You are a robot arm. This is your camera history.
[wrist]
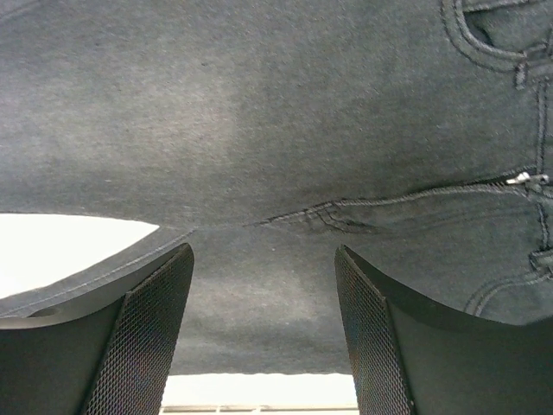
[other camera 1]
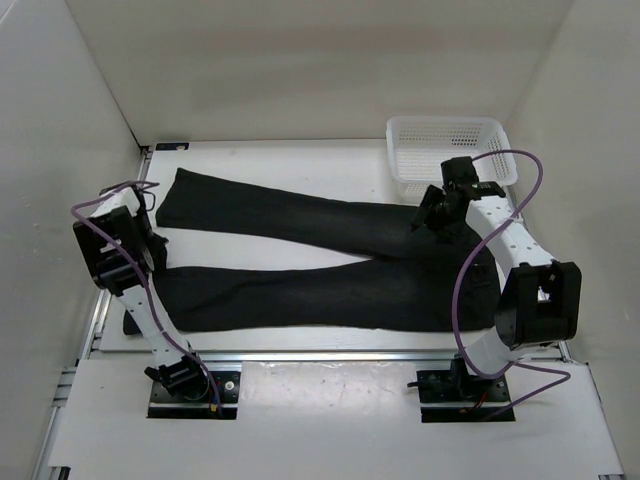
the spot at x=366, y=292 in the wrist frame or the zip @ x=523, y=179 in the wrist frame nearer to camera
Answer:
spot at x=366, y=292 in the wrist frame
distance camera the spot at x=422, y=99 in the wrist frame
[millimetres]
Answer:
192
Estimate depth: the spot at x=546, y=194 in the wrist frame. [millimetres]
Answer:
198
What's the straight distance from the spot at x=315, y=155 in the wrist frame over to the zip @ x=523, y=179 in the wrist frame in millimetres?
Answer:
125
